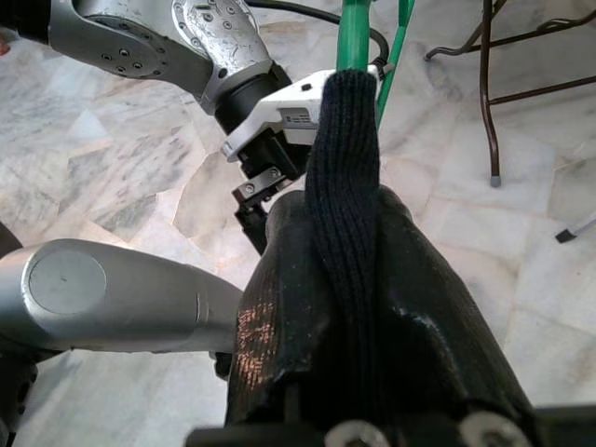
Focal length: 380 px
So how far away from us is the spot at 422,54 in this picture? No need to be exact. approximately 1.02 m
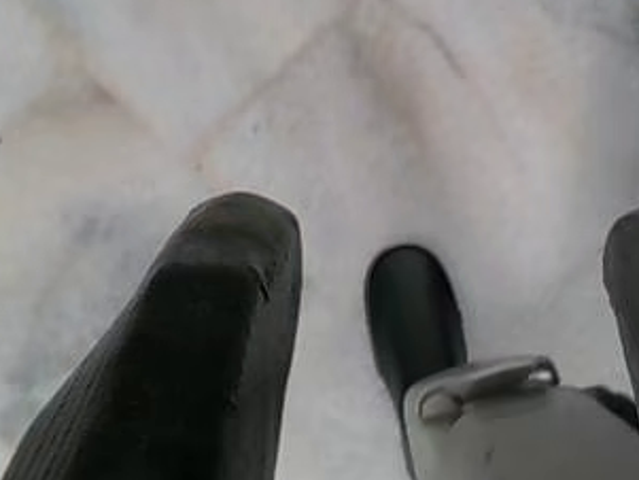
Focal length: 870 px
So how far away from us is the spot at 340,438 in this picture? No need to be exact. approximately 0.67 m
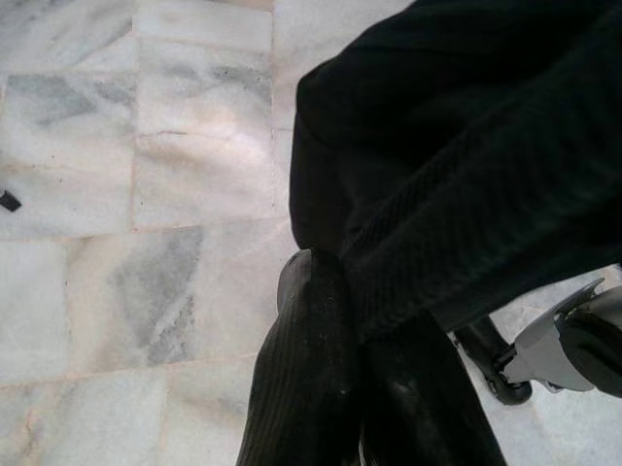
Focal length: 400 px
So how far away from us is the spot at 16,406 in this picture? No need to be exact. approximately 0.64 m
